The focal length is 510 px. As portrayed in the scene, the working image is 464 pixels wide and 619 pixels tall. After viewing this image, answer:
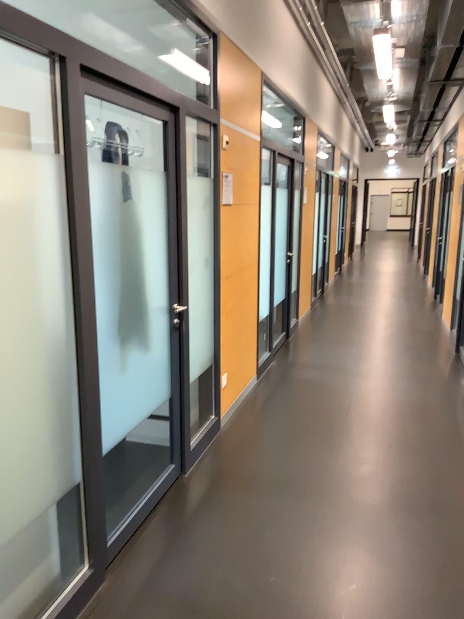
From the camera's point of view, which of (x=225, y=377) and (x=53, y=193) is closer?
(x=53, y=193)

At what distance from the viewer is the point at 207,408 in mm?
3607

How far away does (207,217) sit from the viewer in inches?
131

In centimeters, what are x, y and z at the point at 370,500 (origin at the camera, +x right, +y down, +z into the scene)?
(75, 107, 278)

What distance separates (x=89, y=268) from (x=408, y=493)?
2130 mm

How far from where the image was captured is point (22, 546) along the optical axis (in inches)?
71.1

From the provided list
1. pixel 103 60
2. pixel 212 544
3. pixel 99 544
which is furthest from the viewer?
pixel 212 544

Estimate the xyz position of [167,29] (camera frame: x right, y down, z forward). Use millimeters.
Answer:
(-443, -1888, 3543)

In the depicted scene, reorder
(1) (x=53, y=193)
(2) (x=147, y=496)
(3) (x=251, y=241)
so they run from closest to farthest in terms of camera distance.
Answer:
(1) (x=53, y=193), (2) (x=147, y=496), (3) (x=251, y=241)

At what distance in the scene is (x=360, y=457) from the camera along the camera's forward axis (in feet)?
10.7

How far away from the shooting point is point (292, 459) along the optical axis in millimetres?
3230

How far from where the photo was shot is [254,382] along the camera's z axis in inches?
174

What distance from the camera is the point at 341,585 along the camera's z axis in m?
2.16

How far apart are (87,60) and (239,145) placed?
6.52ft

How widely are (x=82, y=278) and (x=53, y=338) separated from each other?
0.84 feet

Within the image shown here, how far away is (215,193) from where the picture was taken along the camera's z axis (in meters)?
3.38

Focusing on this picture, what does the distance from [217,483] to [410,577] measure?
1.15 metres

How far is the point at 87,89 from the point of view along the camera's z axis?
6.28 ft

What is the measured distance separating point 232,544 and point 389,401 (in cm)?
210

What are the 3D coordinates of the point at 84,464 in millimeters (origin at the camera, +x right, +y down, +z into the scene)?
(-576, 635, 2020)

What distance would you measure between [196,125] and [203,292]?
41.2 inches

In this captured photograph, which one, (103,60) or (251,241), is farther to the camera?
(251,241)

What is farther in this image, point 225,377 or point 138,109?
point 225,377
